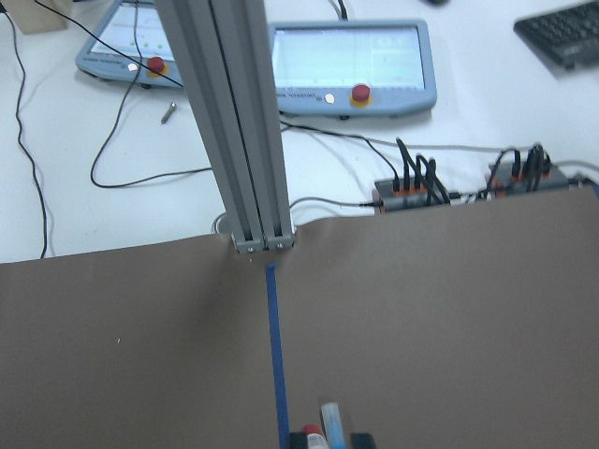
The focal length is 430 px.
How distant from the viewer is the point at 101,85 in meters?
0.808

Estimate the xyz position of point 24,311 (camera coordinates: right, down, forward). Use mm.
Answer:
(-297, 92, 468)

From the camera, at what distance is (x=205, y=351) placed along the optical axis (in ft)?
1.442

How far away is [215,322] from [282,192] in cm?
15.7

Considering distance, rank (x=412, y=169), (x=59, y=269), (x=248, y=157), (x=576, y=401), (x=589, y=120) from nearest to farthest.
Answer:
1. (x=248, y=157)
2. (x=576, y=401)
3. (x=59, y=269)
4. (x=412, y=169)
5. (x=589, y=120)

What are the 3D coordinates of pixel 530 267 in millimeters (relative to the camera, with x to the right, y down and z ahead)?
(253, 45, 475)

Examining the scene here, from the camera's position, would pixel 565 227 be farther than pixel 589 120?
No

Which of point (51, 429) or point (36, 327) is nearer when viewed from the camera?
point (51, 429)

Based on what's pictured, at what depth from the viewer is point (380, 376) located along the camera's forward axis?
42.1 centimetres

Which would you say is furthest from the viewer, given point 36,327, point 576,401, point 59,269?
point 59,269

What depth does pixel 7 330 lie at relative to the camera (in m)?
0.457

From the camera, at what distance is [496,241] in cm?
49.3

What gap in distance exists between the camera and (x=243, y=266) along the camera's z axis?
48.5 centimetres

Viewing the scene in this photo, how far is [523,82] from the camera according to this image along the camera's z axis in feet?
2.530

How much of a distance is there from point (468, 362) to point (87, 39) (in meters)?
0.909

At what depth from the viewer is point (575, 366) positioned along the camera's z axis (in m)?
0.420

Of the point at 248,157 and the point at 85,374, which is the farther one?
the point at 85,374

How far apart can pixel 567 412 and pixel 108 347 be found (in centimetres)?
44.8

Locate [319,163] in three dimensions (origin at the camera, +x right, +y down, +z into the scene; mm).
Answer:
(32, -102, 698)

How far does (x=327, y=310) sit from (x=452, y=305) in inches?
5.18

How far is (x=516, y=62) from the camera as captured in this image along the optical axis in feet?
2.619

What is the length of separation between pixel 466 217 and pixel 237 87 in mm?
329

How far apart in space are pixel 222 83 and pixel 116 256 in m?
0.286
